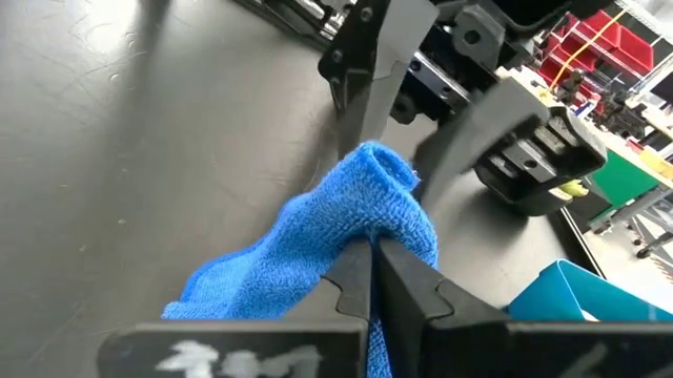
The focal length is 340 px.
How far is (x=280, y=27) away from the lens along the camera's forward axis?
537 millimetres

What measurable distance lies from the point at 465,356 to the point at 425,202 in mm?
81

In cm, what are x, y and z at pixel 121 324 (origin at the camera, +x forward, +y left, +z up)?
(16.8, 10.8, -6.7)

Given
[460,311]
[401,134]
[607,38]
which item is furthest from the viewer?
[607,38]

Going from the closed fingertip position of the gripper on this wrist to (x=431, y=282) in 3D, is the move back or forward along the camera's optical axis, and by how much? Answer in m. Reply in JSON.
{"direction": "back", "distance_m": 0.037}

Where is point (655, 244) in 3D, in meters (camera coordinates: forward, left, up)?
(3.096, -2.913, -0.486)

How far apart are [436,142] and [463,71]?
0.049 meters

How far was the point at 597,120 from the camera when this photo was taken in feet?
7.367

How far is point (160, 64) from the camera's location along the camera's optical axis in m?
0.326

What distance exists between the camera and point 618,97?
219.3 centimetres

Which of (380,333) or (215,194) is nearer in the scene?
(380,333)

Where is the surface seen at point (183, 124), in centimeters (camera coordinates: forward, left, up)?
(28.6, 13.0, 5.6)

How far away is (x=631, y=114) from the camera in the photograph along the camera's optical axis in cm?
221.5

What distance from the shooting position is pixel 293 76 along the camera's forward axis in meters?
0.446

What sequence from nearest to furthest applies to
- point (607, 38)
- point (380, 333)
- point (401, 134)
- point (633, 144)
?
point (380, 333) < point (401, 134) < point (633, 144) < point (607, 38)

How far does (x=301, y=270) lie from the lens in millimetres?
109

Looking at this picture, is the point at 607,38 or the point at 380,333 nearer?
the point at 380,333

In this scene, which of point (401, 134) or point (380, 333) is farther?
point (401, 134)

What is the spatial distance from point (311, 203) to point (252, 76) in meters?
0.332

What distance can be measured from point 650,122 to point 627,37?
1.664 meters

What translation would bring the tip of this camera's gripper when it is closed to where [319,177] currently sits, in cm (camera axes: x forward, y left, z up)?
(21.4, 2.8, 3.1)

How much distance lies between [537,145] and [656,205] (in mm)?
4060

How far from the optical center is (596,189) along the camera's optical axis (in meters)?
2.430

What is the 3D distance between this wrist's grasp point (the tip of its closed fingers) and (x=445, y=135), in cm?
6.4

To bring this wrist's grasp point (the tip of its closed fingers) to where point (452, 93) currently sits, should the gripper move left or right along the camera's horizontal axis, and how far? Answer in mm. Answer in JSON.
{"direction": "right", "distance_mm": 46}

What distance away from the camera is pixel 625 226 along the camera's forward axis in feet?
11.411

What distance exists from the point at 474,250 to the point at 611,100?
2.502 m
